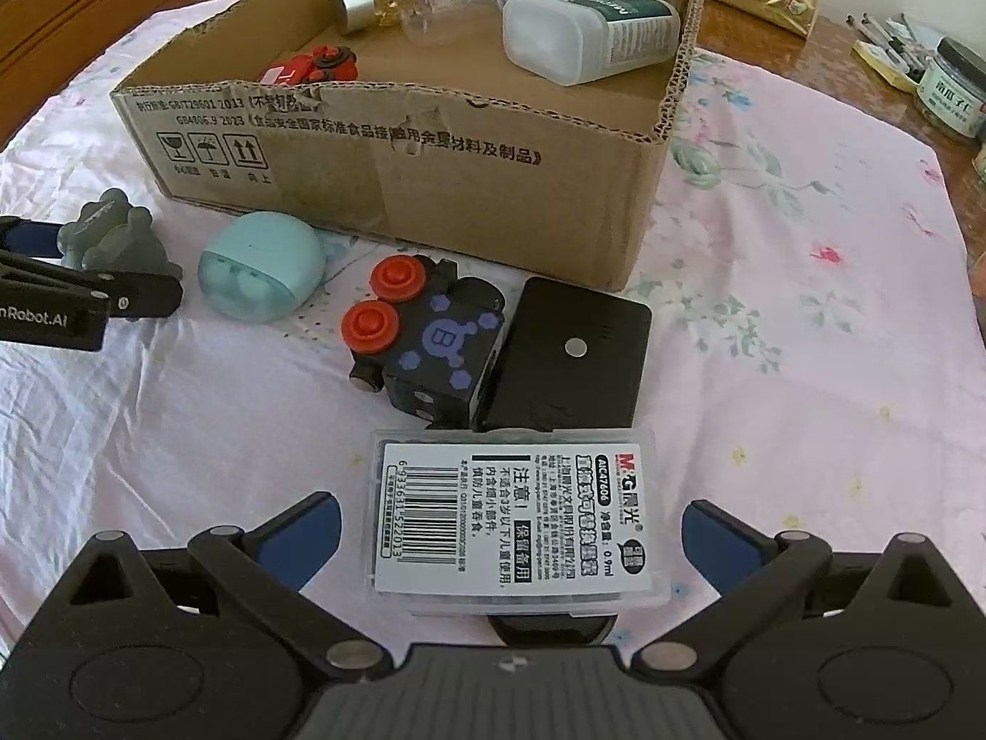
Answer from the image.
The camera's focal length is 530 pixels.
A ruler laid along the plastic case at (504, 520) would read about 0.082 metres.
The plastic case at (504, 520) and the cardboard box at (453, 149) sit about 0.116 metres from each other.
